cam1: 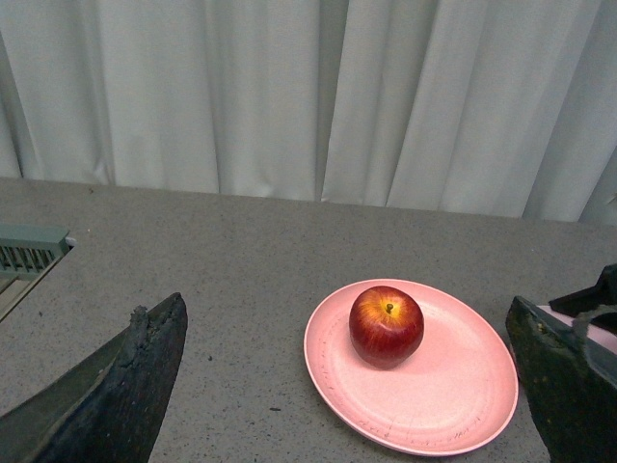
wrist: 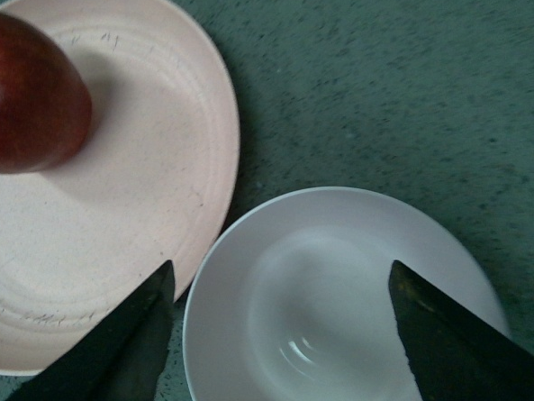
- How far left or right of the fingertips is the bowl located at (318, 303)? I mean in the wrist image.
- Right: 0.03 meters
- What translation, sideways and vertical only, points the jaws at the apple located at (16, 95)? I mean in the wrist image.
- Left: 0.11 meters, up: 0.03 meters
